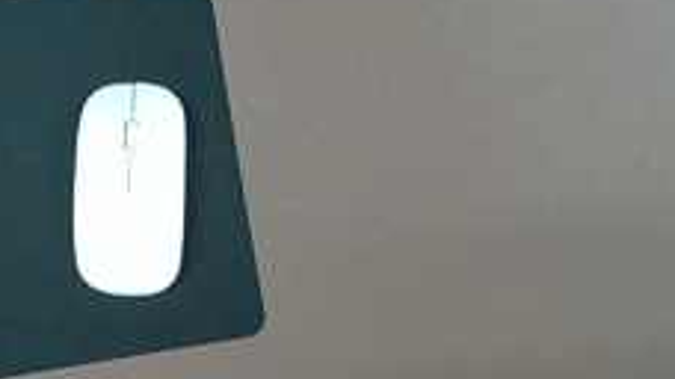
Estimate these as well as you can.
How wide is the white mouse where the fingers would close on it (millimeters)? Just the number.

58

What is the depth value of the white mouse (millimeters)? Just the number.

602

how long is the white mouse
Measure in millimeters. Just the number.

112

